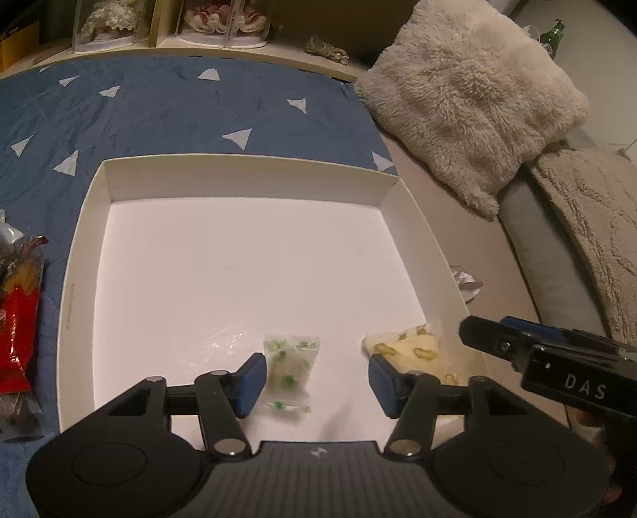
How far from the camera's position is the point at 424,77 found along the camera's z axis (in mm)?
365

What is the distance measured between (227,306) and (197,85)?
34.2 cm

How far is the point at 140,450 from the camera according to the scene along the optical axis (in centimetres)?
5.2

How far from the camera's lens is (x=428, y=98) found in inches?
14.79

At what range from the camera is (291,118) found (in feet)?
1.18

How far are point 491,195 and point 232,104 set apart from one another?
45.5 centimetres

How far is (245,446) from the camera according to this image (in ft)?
0.20

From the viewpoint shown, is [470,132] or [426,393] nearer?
[426,393]

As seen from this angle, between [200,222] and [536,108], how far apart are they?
1.697ft

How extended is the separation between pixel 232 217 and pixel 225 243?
31mm

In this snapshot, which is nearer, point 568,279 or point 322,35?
point 568,279

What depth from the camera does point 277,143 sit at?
328mm

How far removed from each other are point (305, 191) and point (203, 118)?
0.560 ft

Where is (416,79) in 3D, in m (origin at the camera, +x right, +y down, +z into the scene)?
(0.160, -0.341, 0.371)

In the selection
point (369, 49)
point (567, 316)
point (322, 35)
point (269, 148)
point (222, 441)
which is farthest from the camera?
point (369, 49)

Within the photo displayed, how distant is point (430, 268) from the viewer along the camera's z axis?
28.3 cm

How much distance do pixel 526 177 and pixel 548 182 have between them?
0.182ft

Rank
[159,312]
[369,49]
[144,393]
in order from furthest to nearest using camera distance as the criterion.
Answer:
[369,49] > [159,312] > [144,393]

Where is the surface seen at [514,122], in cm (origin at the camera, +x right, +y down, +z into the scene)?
(31.4, -26.9, 34.0)

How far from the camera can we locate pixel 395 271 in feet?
1.01

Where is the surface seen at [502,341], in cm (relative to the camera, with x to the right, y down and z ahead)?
(8.9, 2.5, 12.1)

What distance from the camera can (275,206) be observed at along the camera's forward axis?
28.9 centimetres

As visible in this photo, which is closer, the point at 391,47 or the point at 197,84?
the point at 197,84
